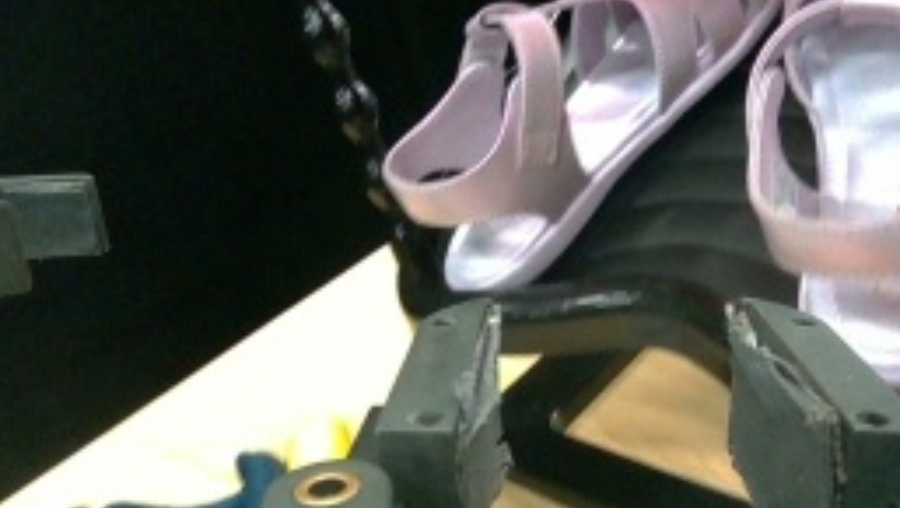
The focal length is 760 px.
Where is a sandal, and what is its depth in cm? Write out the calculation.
Pixel: (506, 169)
Edges: (512, 4), (655, 138)
Span in pixels = √((655 - 512)² + (138 - 4)²) = 196 px
Real span ≈ 6.7 cm
Depth = focal length · real span / span in pixels = 760 · 6.7 / 196 = 26.0 cm
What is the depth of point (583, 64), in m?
0.309
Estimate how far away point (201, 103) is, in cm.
111.9
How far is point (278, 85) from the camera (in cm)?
120.7
